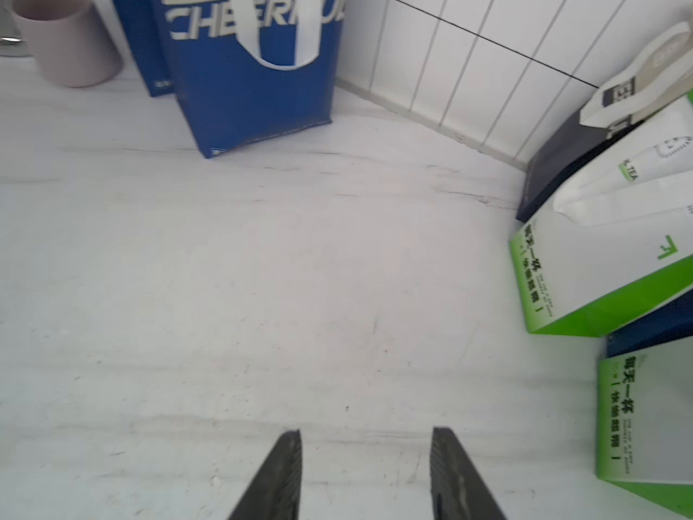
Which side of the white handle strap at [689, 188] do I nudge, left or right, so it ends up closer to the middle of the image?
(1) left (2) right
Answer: (2) right
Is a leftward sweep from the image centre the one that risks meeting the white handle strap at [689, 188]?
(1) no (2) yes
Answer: (1) no
